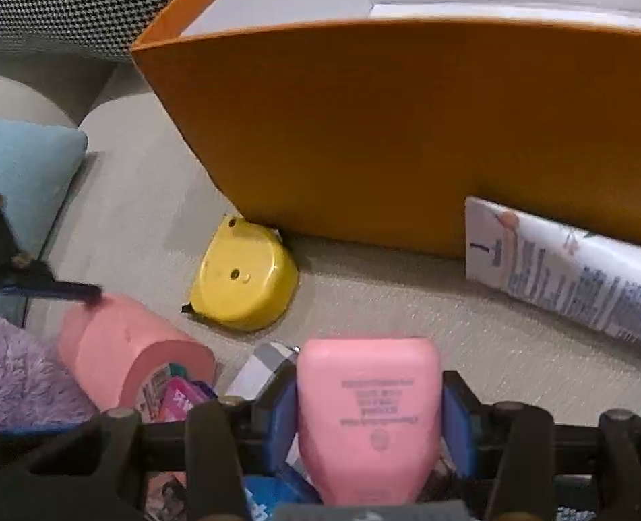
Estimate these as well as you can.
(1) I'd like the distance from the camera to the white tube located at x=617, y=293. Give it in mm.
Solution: ~157 mm
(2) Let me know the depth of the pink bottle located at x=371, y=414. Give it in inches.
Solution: ~4.9 in
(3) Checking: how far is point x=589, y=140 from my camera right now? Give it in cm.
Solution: ~13.6 cm
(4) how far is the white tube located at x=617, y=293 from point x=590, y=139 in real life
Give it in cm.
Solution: ~5.9 cm
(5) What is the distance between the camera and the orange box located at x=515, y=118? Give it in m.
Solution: ~0.141 m
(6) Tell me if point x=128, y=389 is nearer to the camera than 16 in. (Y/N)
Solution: Y
